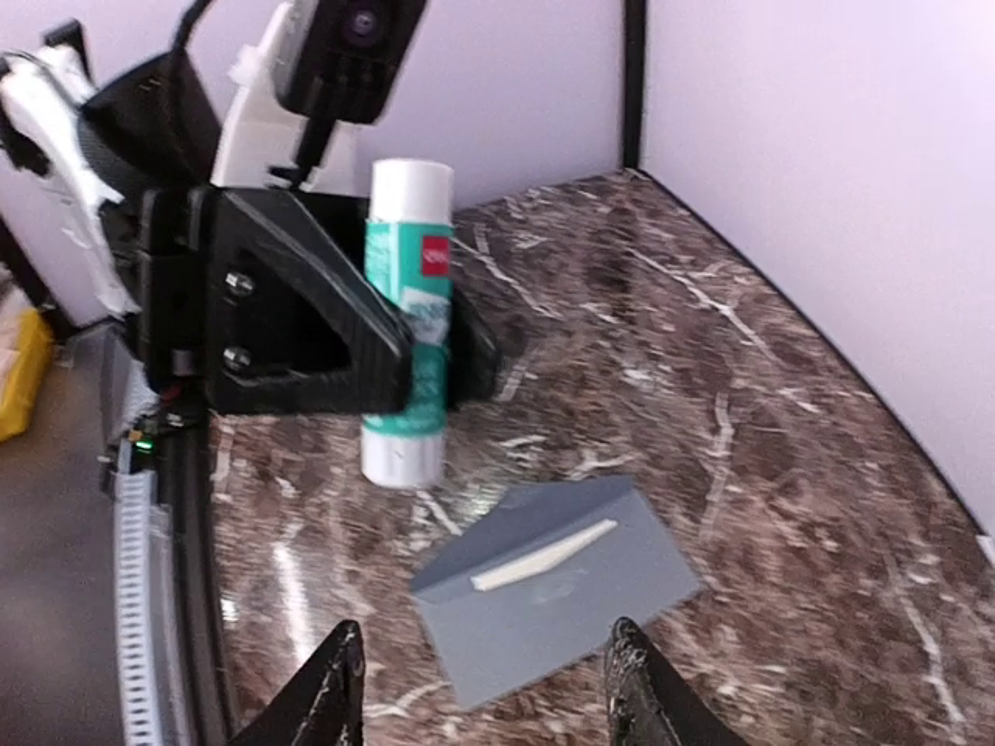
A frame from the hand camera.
Stretching a string straight from the camera to each, which of the envelope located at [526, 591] or the small white cap located at [412, 190] needs less string? Answer: the small white cap
Sorting objects by depth in ascending order, with depth measured from the camera, which comes first, the small white cap located at [412, 190] or the envelope? Answer: the small white cap
